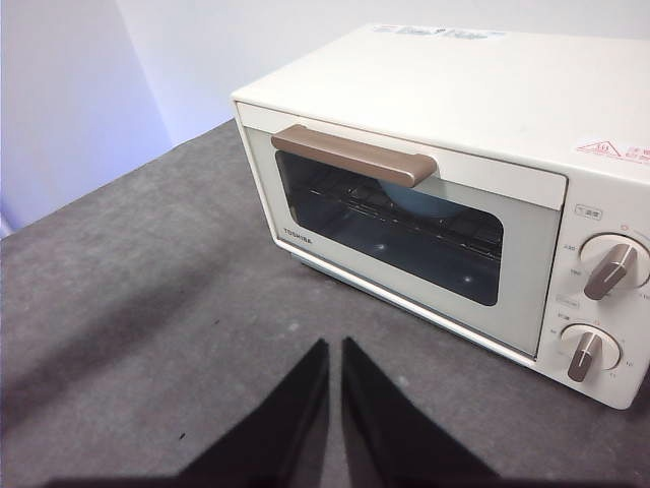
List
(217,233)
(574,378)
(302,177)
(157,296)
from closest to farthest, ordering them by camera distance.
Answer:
(574,378), (302,177), (157,296), (217,233)

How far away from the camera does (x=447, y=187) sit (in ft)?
0.997

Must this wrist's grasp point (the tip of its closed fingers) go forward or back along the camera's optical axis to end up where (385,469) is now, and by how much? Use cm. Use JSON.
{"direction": "back", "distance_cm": 5.5}

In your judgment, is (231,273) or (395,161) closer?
(395,161)

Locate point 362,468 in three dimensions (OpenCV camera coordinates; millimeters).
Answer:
(6, 44, 89)

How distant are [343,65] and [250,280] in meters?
0.248

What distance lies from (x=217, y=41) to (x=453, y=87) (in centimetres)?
68.0

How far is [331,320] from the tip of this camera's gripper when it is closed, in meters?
0.331

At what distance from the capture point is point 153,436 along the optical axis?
38.3 cm

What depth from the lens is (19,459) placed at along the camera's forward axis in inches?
15.17

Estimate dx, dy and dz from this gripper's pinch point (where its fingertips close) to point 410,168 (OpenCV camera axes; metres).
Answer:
(0.049, -0.077, 0.171)

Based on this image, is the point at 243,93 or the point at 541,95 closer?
the point at 541,95

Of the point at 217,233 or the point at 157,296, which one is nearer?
the point at 157,296

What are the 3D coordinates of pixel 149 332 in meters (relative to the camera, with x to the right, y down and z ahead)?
(-0.190, 0.094, 0.478)

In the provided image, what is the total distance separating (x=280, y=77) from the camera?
1.381ft

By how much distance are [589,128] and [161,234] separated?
20.40 inches

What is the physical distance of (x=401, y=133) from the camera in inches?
12.00

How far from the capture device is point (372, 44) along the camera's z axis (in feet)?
1.503

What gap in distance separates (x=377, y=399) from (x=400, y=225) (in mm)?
302

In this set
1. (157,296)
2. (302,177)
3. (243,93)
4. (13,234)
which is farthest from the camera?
(13,234)

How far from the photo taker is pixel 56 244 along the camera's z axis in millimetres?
638

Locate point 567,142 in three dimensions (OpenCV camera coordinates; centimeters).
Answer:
(13.0, -5.6, 25.6)

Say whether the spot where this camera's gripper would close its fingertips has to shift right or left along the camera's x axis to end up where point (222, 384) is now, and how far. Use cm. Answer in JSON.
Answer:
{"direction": "left", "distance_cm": 10.0}

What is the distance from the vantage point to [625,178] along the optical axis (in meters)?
0.224

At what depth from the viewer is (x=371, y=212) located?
410 mm

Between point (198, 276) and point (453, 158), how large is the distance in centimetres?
35.4

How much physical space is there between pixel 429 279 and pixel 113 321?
1.130 ft
